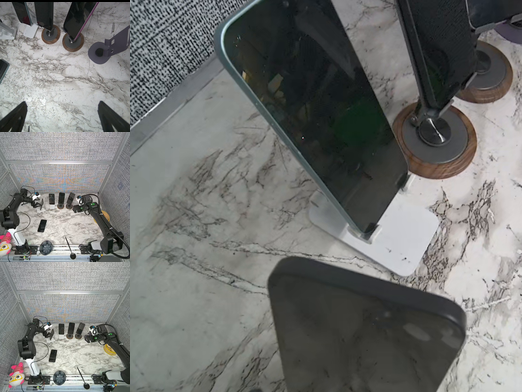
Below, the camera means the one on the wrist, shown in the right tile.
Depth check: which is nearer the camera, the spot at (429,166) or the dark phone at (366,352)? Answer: the dark phone at (366,352)
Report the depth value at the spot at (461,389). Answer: 0.225 meters
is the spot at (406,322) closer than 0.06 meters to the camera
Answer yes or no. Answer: no
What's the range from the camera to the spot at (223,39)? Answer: 0.168 meters
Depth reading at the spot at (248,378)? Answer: 0.262 meters
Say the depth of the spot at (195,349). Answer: 0.280 meters
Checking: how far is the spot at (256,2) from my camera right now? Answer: 0.173 meters
